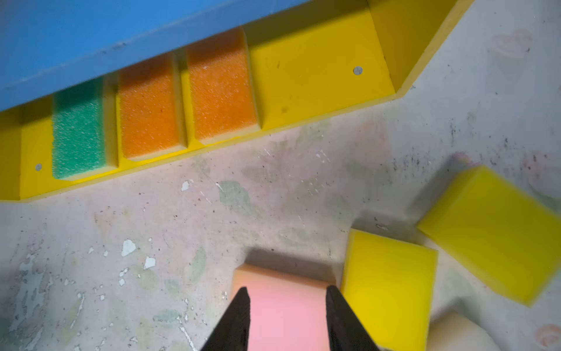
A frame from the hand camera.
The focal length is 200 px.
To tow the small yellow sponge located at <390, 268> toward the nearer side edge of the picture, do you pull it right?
yes
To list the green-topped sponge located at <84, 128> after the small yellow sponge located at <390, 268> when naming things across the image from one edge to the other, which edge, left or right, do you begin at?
right
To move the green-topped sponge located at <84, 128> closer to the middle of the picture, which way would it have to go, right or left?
right
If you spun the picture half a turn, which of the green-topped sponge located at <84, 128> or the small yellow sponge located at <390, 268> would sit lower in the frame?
the green-topped sponge
